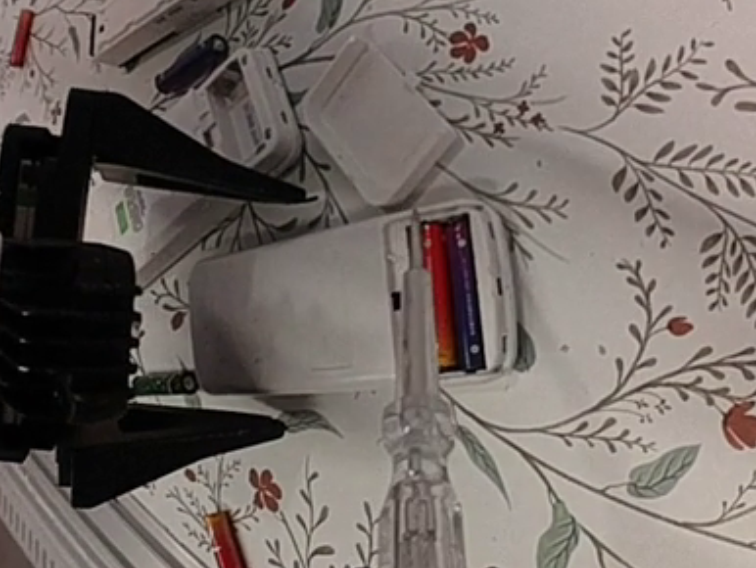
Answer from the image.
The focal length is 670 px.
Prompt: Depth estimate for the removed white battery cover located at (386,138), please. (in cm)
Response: 22.2

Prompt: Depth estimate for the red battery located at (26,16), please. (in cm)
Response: 40.6

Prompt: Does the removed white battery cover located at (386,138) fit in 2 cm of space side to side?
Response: No.

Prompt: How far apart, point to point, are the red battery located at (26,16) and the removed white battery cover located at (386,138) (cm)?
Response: 35.5

